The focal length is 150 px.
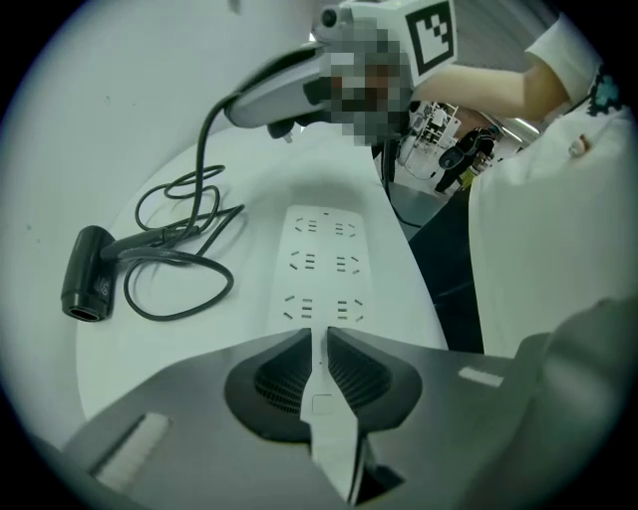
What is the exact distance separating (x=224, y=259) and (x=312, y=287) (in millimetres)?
104

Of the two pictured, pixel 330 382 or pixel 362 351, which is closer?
pixel 362 351

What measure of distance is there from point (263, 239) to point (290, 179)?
0.121 meters

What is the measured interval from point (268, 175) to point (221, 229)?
12.8cm

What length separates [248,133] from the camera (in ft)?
1.125

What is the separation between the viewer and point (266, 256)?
15.9cm

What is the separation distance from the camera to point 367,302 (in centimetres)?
13.5

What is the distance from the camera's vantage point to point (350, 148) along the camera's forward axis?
312 millimetres

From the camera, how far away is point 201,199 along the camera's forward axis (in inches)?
7.75

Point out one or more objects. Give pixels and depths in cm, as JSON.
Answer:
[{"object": "power strip", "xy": [322, 264], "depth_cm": 15.1}]

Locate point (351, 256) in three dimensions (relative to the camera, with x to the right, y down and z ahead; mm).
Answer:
(35, 3, 159)

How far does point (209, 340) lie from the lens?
112mm

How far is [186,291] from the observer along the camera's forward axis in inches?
5.22

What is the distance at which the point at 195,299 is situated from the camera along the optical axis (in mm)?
130

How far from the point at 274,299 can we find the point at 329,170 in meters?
0.232

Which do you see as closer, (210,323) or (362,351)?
(362,351)

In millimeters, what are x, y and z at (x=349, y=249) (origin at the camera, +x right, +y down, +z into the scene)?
(34, -5, 164)

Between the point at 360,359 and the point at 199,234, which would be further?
the point at 199,234
